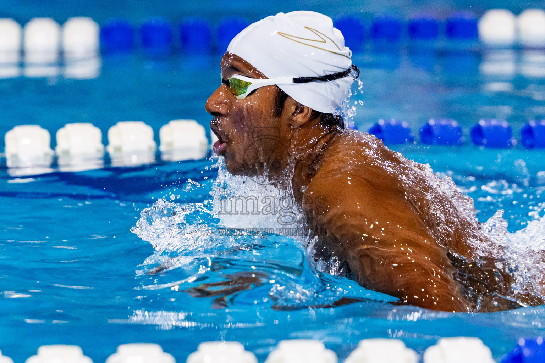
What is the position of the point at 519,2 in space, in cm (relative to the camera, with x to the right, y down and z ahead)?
(363, -262, 1772)

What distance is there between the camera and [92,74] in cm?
1311

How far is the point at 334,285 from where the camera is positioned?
3937 mm

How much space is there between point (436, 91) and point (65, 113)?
3.89m

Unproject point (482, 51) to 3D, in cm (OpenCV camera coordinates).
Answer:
(270, -167, 1552)

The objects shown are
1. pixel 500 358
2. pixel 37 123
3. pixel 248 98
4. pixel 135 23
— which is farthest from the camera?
pixel 135 23

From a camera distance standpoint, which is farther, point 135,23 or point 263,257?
point 135,23

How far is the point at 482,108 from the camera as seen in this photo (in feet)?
36.7

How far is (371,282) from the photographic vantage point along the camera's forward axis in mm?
3371

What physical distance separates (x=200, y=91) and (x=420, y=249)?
9027 mm

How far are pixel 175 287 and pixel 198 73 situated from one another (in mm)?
9565

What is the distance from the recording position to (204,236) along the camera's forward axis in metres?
4.61

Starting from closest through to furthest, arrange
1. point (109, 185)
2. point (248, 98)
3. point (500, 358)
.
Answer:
point (500, 358) < point (248, 98) < point (109, 185)

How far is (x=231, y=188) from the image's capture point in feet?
17.0

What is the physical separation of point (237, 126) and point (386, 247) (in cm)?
96

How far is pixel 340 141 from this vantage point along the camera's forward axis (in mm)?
4074

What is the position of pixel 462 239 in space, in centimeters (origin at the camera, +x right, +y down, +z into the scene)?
(63, 19, 401)

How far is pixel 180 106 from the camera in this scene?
36.6 feet

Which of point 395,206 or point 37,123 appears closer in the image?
point 395,206

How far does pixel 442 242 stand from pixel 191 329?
33.0 inches

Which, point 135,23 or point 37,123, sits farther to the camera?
point 135,23

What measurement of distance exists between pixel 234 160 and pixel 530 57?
11381 mm

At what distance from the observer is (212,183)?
22.5 ft
